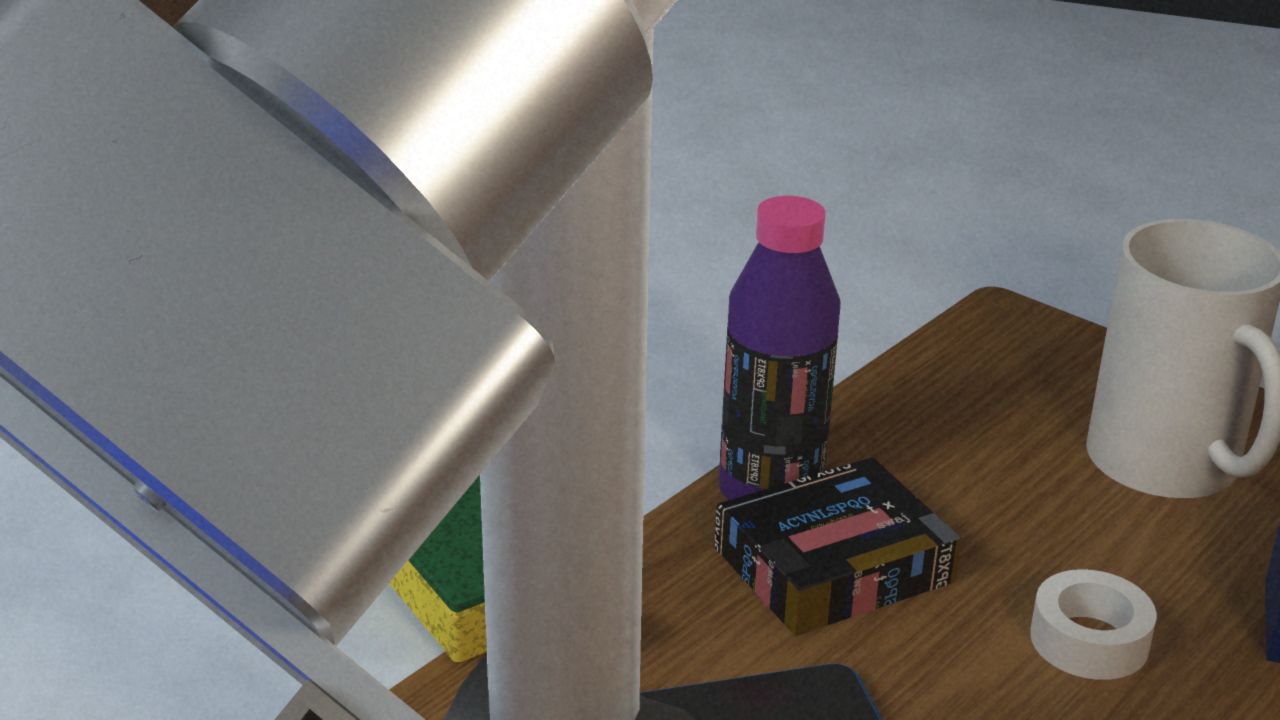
3D dist the mug at (1188, 360) to the bottle at (779, 353): 19.3 centimeters.
more distant of the bottle at (779, 353) / pixel (1005, 299): Pixel (1005, 299).
nearer the camera, the mug at (1188, 360) or pixel (717, 25): The mug at (1188, 360).
the box at (836, 545) depth value: 81.1 centimeters.
